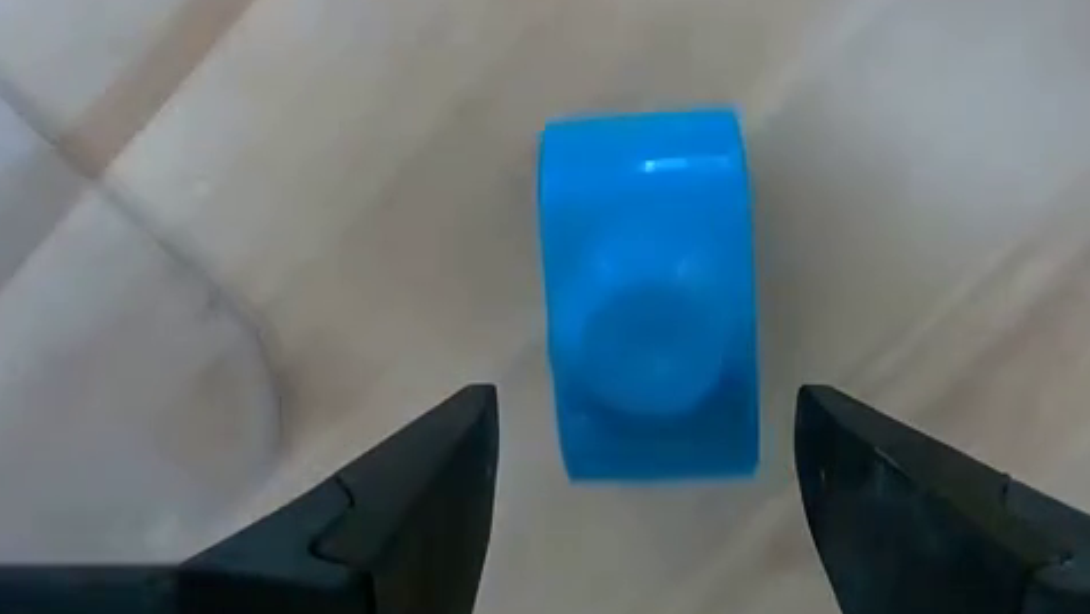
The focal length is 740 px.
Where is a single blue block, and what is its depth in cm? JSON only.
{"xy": [644, 296], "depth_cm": 9.5}
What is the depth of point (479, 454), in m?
0.090
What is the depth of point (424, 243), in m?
0.152
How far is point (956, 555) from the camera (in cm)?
6.9
